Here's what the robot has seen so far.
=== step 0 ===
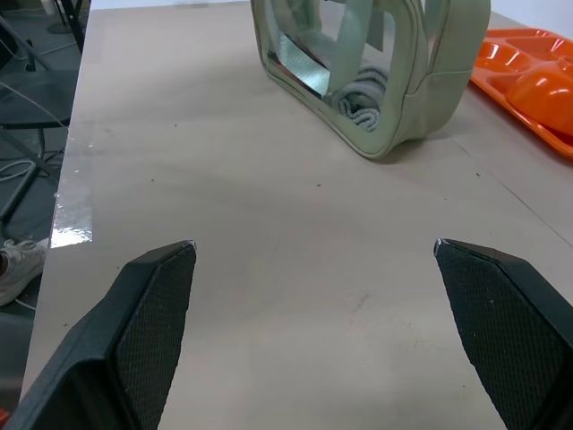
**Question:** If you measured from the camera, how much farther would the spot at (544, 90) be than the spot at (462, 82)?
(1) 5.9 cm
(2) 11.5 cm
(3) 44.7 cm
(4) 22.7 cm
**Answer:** (1) 5.9 cm

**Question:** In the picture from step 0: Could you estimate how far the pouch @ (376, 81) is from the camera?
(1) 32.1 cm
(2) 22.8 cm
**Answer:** (1) 32.1 cm

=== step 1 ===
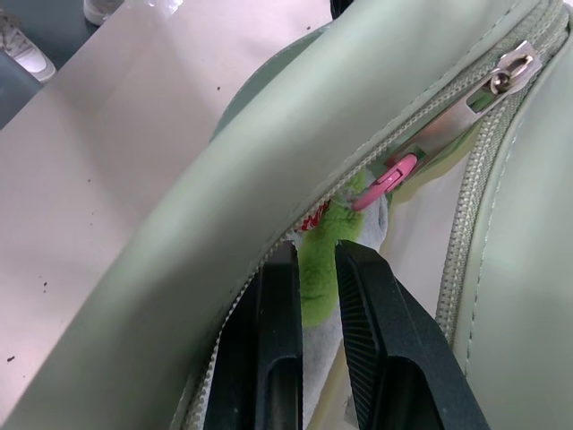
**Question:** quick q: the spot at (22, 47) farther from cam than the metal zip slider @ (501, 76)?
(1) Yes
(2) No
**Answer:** (1) Yes

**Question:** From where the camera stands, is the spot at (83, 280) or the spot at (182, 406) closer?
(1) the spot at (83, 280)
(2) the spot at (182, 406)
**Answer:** (2) the spot at (182, 406)

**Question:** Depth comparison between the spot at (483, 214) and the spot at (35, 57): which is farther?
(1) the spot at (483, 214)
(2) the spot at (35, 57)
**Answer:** (2) the spot at (35, 57)

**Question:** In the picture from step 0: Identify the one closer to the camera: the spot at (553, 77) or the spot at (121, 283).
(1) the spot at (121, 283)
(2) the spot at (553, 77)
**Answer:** (1) the spot at (121, 283)

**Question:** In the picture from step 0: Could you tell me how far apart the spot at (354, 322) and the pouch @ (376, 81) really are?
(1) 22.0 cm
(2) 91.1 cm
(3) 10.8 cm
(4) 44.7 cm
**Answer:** (1) 22.0 cm

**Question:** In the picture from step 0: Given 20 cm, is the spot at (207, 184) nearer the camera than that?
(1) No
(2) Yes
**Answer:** (1) No

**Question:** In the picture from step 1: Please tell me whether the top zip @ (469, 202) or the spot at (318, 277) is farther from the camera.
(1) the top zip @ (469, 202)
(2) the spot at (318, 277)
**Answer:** (2) the spot at (318, 277)

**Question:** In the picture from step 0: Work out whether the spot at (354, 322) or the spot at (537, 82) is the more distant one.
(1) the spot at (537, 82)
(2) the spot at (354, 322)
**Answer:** (1) the spot at (537, 82)

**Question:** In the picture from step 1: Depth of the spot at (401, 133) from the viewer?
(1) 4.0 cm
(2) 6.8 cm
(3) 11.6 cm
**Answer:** (2) 6.8 cm

